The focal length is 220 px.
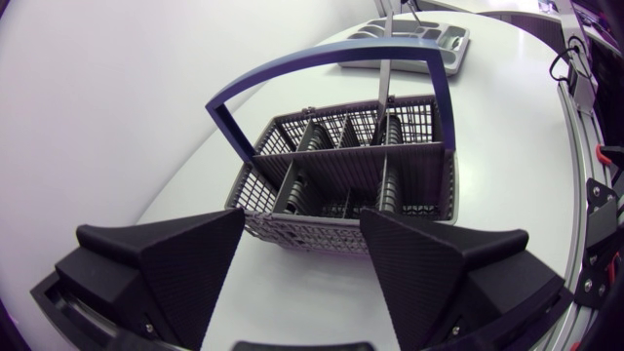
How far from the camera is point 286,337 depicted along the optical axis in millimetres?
205

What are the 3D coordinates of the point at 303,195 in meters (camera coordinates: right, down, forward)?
(0.001, 0.040, 0.243)

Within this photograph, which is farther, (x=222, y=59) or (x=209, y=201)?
(x=222, y=59)

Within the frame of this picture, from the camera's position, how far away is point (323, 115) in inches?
11.07

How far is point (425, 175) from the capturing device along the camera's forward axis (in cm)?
19.7

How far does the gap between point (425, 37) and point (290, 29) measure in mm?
532

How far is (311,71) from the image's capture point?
663 mm

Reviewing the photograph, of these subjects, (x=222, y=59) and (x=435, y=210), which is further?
(x=222, y=59)

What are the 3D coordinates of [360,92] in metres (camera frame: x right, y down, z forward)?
(0.130, -0.152, 0.473)

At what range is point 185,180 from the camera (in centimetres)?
55.6

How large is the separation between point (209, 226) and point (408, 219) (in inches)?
2.82

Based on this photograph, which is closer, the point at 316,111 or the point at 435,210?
the point at 435,210

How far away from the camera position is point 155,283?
41 millimetres

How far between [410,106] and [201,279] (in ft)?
0.828

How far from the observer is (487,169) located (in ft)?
0.748

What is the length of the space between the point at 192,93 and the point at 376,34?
0.617 m

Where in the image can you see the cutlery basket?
(340, 195)

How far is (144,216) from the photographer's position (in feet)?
1.781
